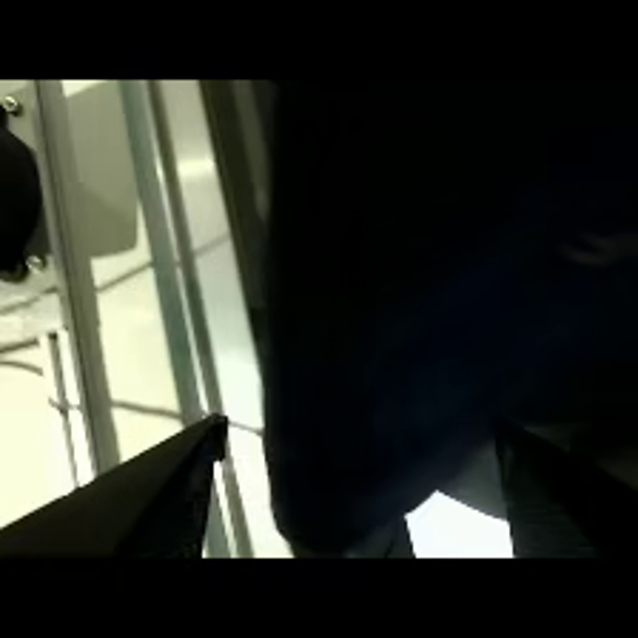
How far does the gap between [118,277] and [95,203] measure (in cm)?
4.7

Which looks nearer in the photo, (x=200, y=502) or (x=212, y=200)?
(x=200, y=502)

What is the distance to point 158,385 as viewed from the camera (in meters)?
0.355

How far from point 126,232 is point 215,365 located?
0.305ft

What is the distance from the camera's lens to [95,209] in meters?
0.374

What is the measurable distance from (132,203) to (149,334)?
7.6cm

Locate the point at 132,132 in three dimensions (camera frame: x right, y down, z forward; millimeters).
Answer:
(-83, -128, 375)

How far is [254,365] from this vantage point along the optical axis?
34.6 cm

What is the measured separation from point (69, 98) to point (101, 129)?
29 mm

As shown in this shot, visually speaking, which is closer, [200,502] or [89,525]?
[89,525]

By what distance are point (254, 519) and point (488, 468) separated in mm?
120

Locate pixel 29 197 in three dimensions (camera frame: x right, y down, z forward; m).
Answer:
(-0.145, -0.092, 0.384)

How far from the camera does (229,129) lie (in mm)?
364

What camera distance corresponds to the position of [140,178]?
37.1 centimetres

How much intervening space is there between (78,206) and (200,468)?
0.895 ft

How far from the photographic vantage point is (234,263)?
0.355m

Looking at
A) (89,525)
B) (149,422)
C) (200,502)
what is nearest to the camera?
(89,525)

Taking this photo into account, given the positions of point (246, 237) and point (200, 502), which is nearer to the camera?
point (200, 502)

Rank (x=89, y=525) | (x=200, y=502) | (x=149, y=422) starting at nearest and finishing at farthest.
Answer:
1. (x=89, y=525)
2. (x=200, y=502)
3. (x=149, y=422)

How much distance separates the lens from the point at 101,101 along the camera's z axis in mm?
382

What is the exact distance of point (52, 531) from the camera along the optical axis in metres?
0.105

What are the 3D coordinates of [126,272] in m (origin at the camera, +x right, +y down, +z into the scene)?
(-0.084, -0.046, 0.366)

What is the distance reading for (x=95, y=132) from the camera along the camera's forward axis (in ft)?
1.246
